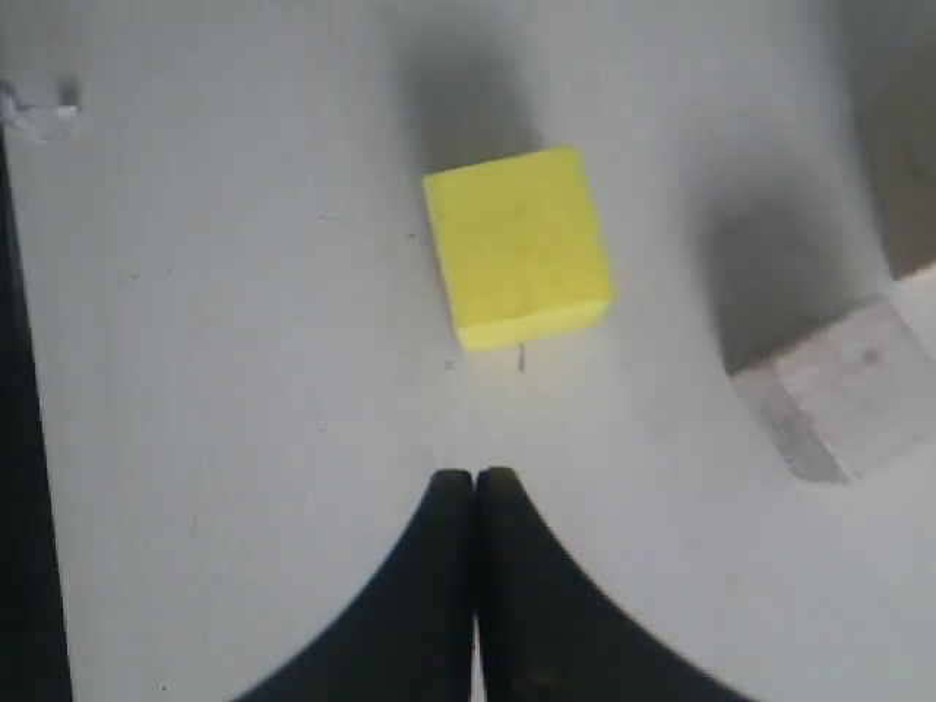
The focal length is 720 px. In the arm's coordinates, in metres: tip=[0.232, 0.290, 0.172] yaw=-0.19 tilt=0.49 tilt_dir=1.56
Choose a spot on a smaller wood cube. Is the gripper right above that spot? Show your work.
Smaller wood cube: pixel (848, 386)
Where the gripper would land: (502, 459)
Offset right in the picture ≈ 0.125 m
Offset up in the picture ≈ 0.031 m
Picture right, in the arm's axes = (cos(yaw), sin(yaw)) = (cos(-0.19), sin(-0.19)) = (0.982, -0.189)
Picture up, in the arm's axes = (-sin(yaw), cos(yaw)) = (0.189, 0.982)
Move = offset right × picture right + offset up × picture up = 0.125 × (0.982, -0.189) + 0.031 × (0.189, 0.982) = (0.129, 0.007) m
Goal = tip + move = (0.232, 0.290) + (0.129, 0.007) = (0.361, 0.297) m
Length of the move = √(0.129² + 0.007²) = 0.129 m
Lined up (within 0.02 m)? 0.129 ≥ 0.02, so no
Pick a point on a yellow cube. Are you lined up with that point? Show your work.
Yellow cube: pixel (518, 247)
Where the gripper would land: (502, 459)
Offset right in the picture ≈ 0.006 m
Offset up in the picture ≈ 0.080 m
Picture right, in the arm's axes = (cos(yaw), sin(yaw)) = (cos(-0.19), sin(-0.19)) = (0.982, -0.189)
Picture up, in the arm's axes = (-sin(yaw), cos(yaw)) = (0.189, 0.982)
Move = offset right × picture right + offset up × picture up = 0.006 × (0.982, -0.189) + 0.080 × (0.189, 0.982) = (0.021, 0.077) m
Goal = tip + move = (0.232, 0.290) + (0.021, 0.077) = (0.253, 0.367) m
Length of the move = √(0.021² + 0.077²) = 0.080 m
Lined up (within 0.02 m)? 0.080 ≥ 0.02, so no
